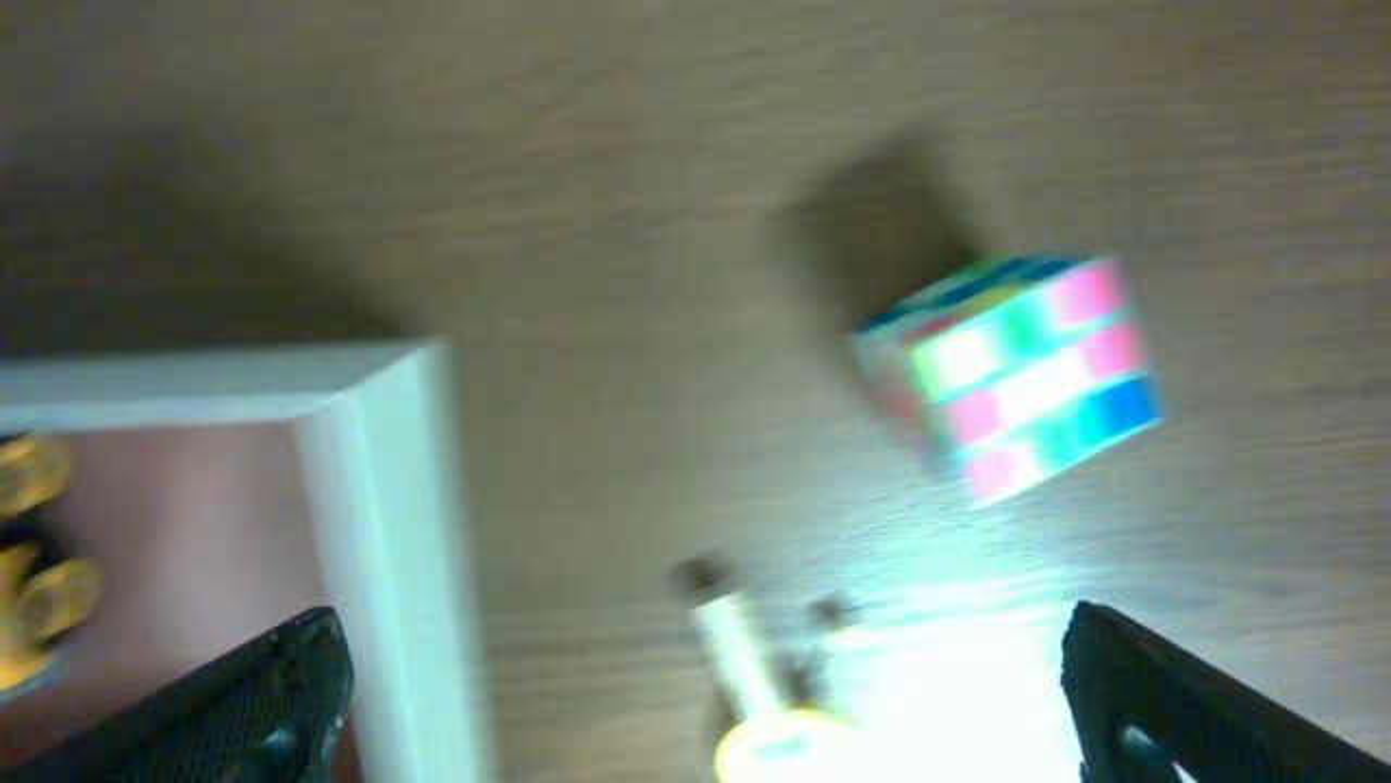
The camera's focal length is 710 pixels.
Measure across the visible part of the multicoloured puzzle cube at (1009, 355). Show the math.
Real size ≈ 7.1 cm
Edge pixels: (967, 271), (1065, 467)
Apparent size = √((1065 - 967)² + (467 - 271)²) = 219 px
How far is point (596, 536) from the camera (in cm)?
26.0
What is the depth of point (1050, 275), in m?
0.204
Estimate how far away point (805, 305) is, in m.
0.251
